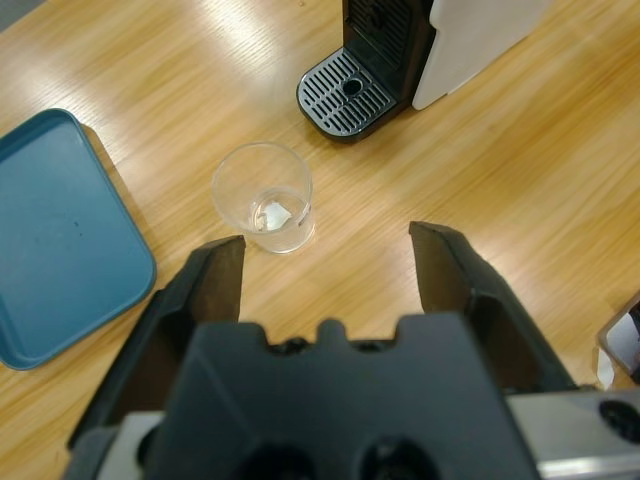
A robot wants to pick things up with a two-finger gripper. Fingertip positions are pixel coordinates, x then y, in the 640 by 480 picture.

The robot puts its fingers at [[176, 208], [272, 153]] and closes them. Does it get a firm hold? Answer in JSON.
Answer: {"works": false, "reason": "finger_hits_object"}

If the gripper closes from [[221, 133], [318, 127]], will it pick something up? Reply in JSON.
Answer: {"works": false, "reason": "misses"}

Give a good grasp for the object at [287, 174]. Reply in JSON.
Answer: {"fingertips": [[217, 222], [315, 170]]}

